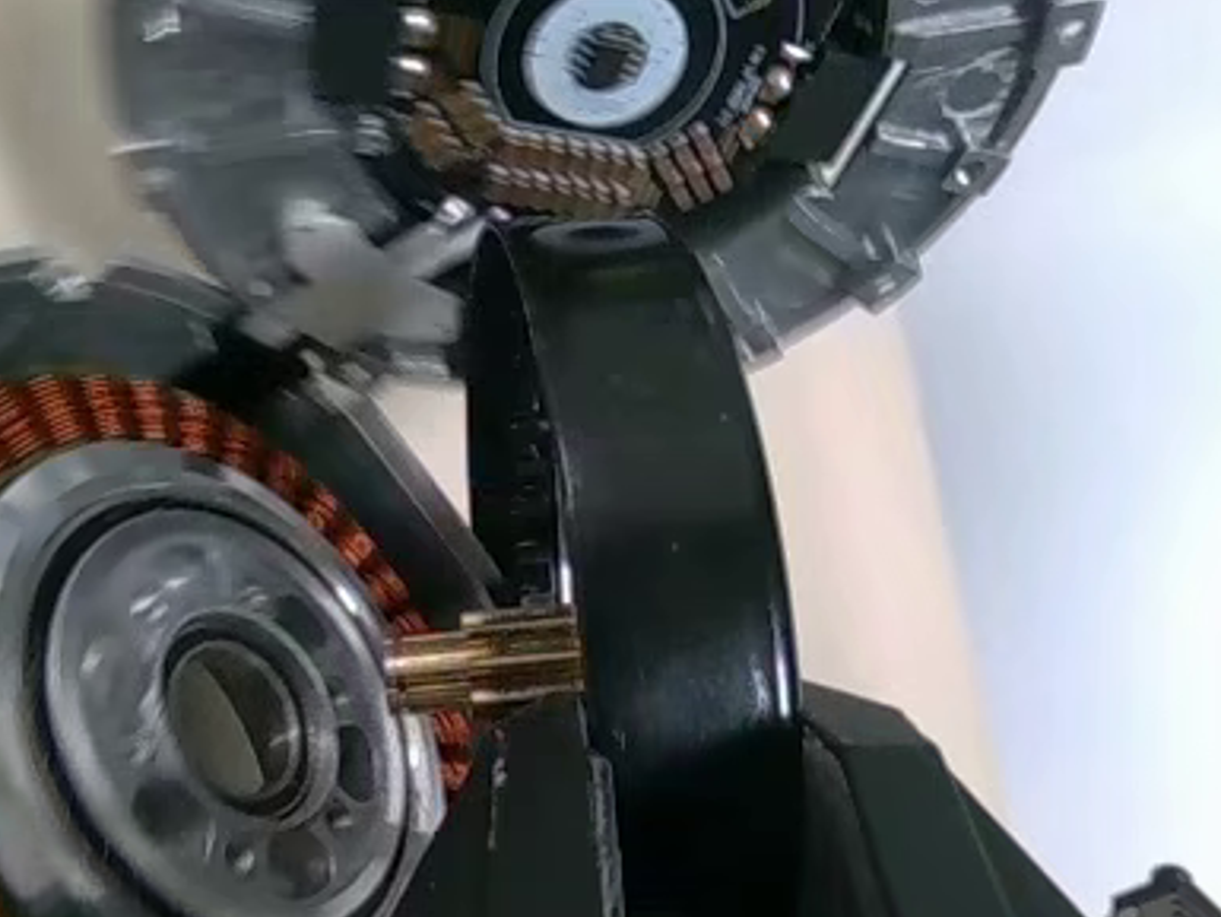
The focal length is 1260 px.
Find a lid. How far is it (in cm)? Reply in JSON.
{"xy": [778, 36], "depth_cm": 12.7}
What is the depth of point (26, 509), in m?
0.114
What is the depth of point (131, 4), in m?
0.117
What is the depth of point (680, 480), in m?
0.087
